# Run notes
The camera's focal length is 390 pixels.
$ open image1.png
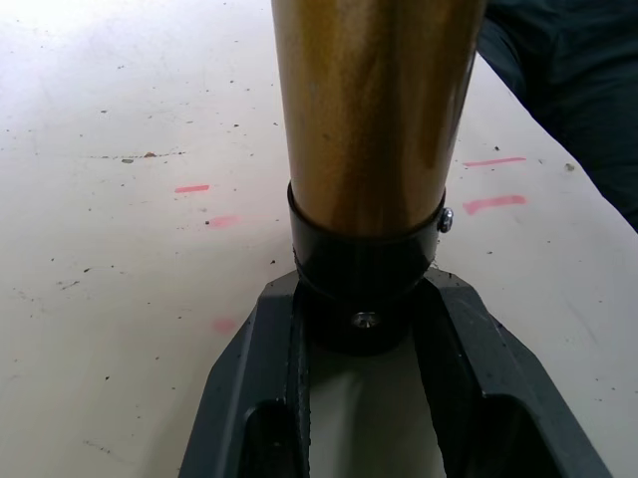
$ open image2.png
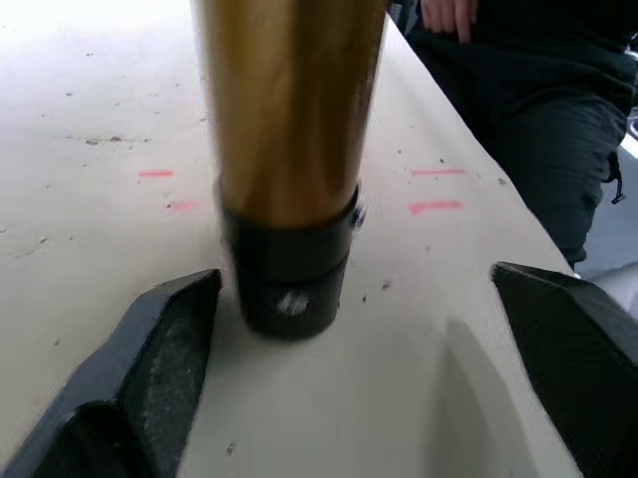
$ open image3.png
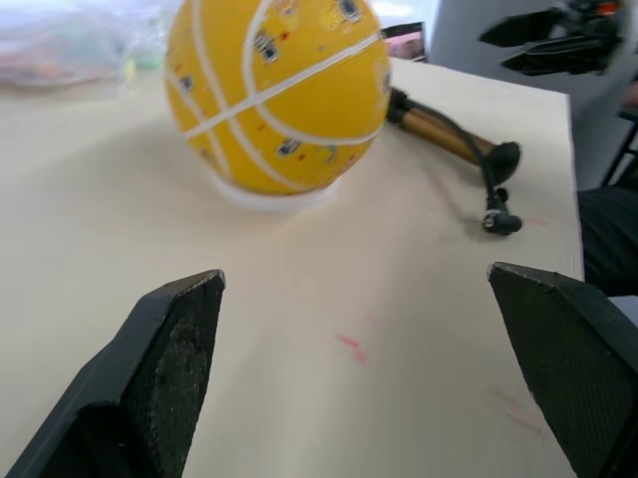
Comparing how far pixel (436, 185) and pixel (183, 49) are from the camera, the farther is pixel (436, 185).
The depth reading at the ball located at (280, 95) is 23.9 centimeters.
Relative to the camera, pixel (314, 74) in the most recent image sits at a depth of 23.8 centimeters.
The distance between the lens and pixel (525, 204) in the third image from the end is 12.8 centimeters.
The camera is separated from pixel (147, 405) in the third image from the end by 8.6 centimeters.
